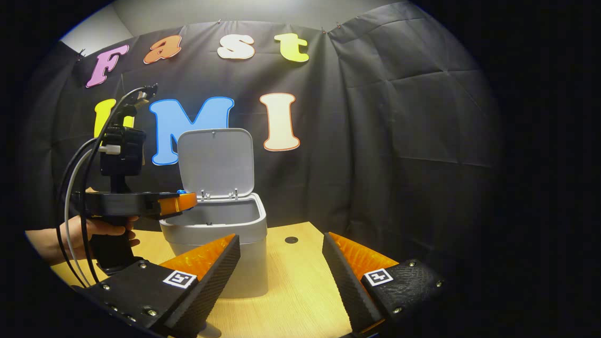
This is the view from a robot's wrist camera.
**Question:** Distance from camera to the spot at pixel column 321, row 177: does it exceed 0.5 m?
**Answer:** Yes.

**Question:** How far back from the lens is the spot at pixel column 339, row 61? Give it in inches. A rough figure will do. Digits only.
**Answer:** 29

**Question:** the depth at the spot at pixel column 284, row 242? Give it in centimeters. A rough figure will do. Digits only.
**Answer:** 60

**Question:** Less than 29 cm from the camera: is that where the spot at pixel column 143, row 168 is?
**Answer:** No.

